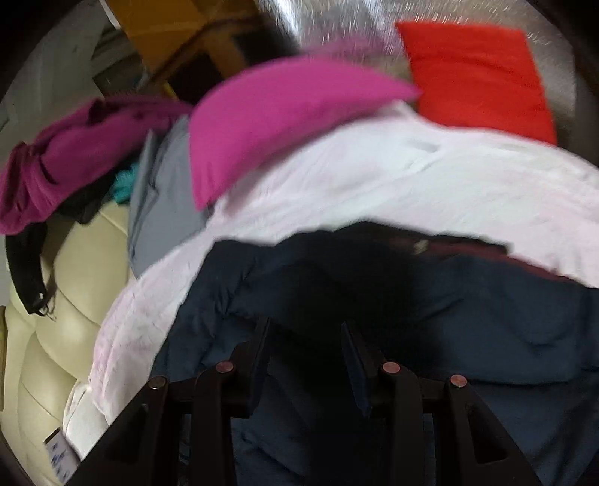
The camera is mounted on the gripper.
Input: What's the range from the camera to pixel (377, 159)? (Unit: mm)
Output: 307
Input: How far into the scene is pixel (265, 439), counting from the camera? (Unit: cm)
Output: 9.9
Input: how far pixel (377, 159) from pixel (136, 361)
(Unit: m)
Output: 0.502
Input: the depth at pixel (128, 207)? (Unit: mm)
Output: 466
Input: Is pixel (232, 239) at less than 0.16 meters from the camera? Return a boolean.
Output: False
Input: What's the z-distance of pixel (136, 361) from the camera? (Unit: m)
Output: 0.280
